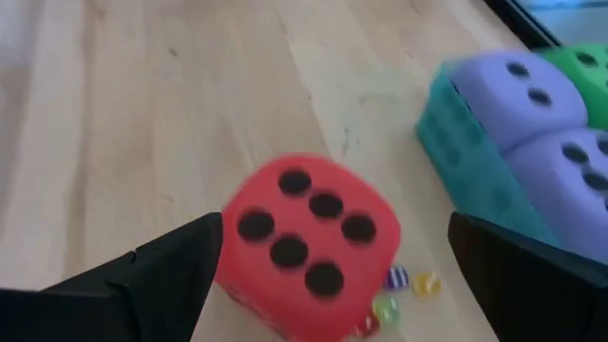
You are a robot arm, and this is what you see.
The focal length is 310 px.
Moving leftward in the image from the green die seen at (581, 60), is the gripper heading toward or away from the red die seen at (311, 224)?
toward
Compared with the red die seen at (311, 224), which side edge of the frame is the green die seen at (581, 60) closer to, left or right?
right
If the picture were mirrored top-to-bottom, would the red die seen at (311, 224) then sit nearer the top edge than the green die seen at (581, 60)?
yes
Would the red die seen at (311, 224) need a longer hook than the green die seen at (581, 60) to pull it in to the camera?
no
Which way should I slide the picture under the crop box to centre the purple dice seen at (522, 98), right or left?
left
